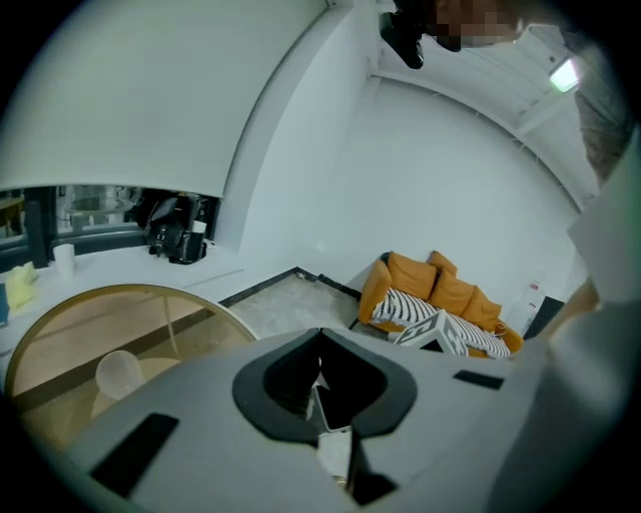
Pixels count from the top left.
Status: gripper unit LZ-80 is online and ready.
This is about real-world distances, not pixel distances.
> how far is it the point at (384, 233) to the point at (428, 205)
0.55 m
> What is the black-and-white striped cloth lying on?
The striped cloth is lying on the orange sofa.
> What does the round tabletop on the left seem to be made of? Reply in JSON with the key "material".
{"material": "clear glass or plastic"}
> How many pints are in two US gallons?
16 pints
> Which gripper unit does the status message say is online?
The status message says gripper unit LZ-80 is online.
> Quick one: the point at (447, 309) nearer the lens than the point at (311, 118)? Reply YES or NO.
NO
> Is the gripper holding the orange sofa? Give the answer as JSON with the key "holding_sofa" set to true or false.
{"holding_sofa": false}
